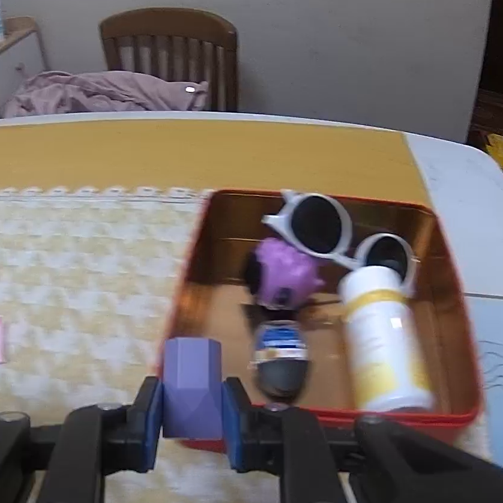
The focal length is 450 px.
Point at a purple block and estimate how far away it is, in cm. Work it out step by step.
Location: (191, 359)
Edge pixels: (192, 337), (192, 438)
Size in the image = 438 − 337 = 101 px
Actual size ≈ 3.3 cm
Depth = focal length × actual size ÷ size in the image = 450 × 3.3 ÷ 101 = 14.7 cm
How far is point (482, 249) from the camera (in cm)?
36.6
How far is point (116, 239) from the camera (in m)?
0.412
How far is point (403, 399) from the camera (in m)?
0.219
